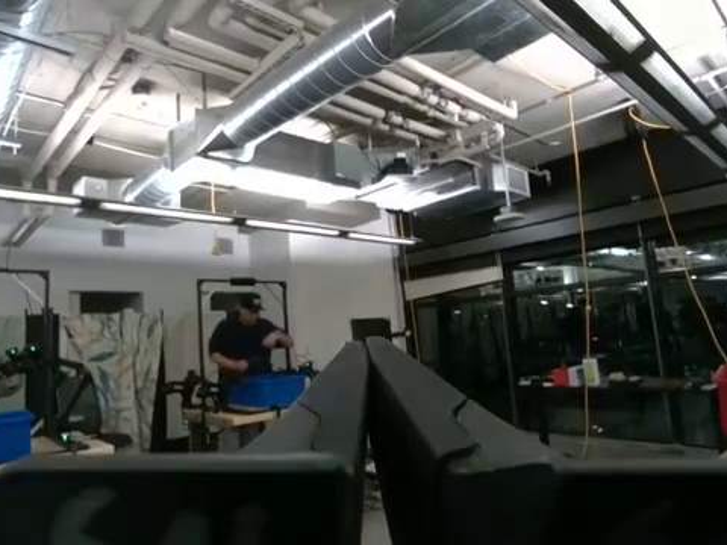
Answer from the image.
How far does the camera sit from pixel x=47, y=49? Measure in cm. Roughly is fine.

Approx. 232 centimeters.

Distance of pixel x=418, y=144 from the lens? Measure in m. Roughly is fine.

Approx. 4.88 meters.

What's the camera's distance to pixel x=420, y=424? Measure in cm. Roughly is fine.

Approx. 7 centimeters.

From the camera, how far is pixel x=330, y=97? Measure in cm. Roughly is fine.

Approx. 286 centimeters.

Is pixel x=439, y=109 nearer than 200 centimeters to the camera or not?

No.

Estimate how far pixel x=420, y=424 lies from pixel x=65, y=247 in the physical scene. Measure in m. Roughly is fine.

Approx. 6.10 meters.

